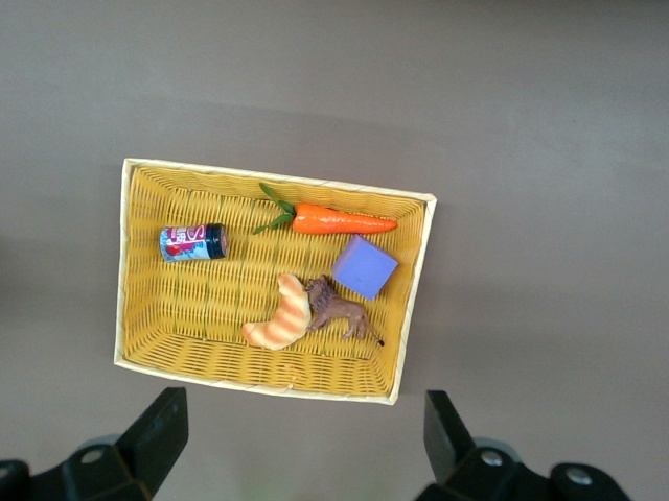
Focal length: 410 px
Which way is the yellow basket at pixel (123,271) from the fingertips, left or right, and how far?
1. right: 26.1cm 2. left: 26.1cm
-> 2.
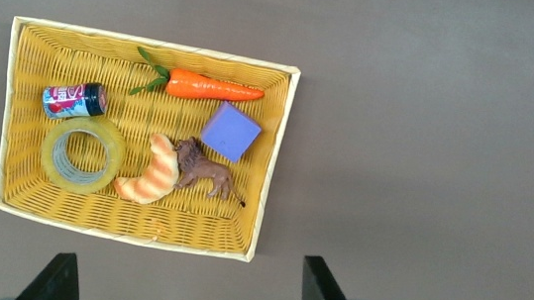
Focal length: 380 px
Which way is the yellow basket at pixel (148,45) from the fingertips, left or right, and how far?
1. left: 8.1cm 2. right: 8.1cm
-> 1.
